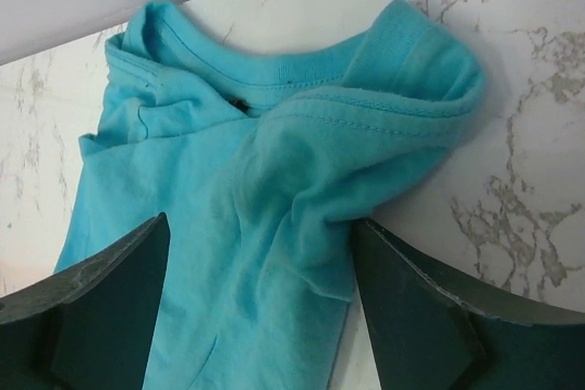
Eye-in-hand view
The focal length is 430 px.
Question: Is the marble at (518, 210) right or left of the gripper's fingertips from this viewpoint?
Answer: right

Question: Which way across the photo must the turquoise cloth at (260, 187) be dragged so that it reaches the marble at (518, 210)? Answer right or left.
Answer: right

